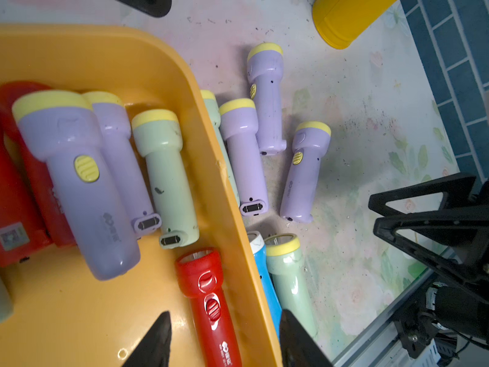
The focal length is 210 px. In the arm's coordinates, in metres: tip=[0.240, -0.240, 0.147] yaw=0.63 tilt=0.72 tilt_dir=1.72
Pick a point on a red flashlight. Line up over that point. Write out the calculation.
Red flashlight: pixel (208, 292)
Spot straight below the gripper: (185, 273)
Offset right in the picture: about 0.021 m
Offset up in the picture: about -0.017 m
Picture right, in the arm's axes = (cos(yaw), sin(yaw)) = (cos(0.63), sin(0.63)) = (0.808, 0.589)
Picture up, in the arm's axes = (-sin(yaw), cos(yaw)) = (-0.589, 0.808)
Move = offset right * picture right + offset up * picture up = 0.021 * (0.808, 0.589) + (-0.017) * (-0.589, 0.808) = (0.027, -0.001) m
New position = tip + move = (0.240, -0.240) + (0.027, -0.001) = (0.267, -0.241) m
Distance to move = sqrt(0.027^2 + (-0.001)^2) = 0.027 m
Already lined up (within 0.02 m)? 0.027 >= 0.02, so no
